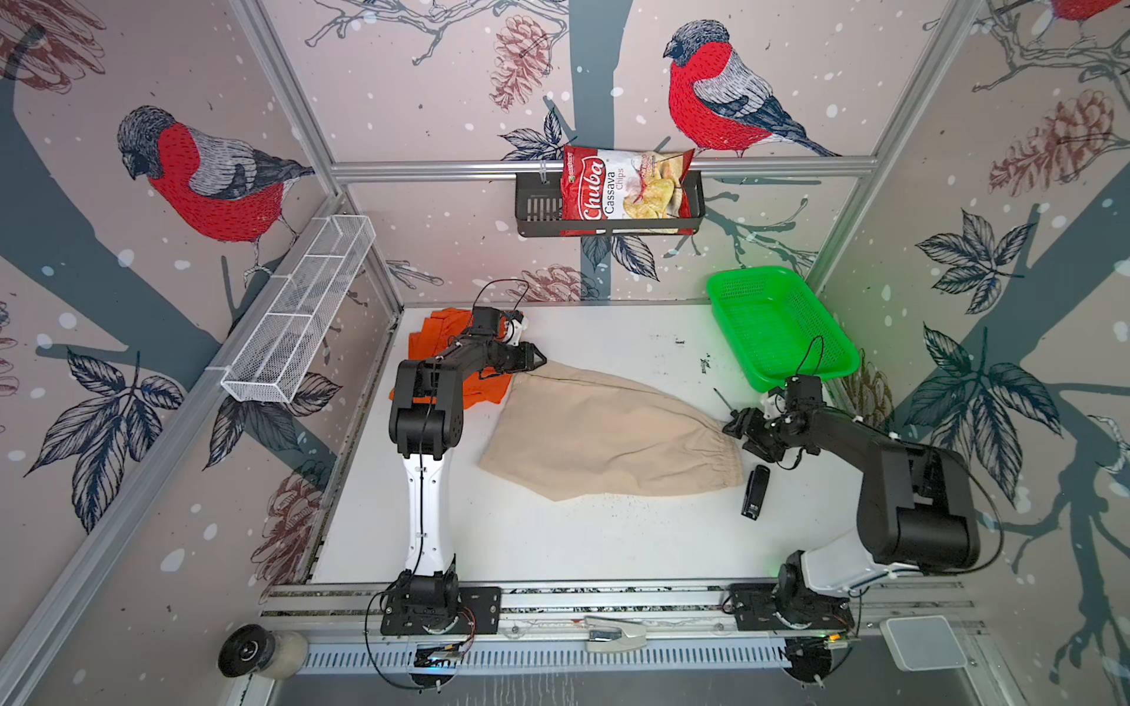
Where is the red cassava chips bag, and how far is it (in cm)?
(595, 183), 88.9 cm
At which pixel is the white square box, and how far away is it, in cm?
(919, 643), 69.9 cm
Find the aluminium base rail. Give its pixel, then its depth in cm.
(531, 616), 75.1 cm
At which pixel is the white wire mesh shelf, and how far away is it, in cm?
(338, 247), 92.0 cm
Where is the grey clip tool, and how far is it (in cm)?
(607, 633), 70.9 cm
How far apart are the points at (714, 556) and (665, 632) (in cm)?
16.4
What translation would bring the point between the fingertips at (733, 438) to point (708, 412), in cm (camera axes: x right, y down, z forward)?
-4.0, -4.9, 4.7
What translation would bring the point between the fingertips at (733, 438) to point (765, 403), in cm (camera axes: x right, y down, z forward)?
5.4, -8.2, -3.7
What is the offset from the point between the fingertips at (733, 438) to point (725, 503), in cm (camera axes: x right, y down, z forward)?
-4.6, 11.4, -8.4
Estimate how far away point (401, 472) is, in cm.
62.5
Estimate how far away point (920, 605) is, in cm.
76.0
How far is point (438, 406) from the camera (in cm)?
62.3
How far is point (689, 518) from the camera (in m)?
0.853
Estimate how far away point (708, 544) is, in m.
0.830
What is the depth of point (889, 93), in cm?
85.3
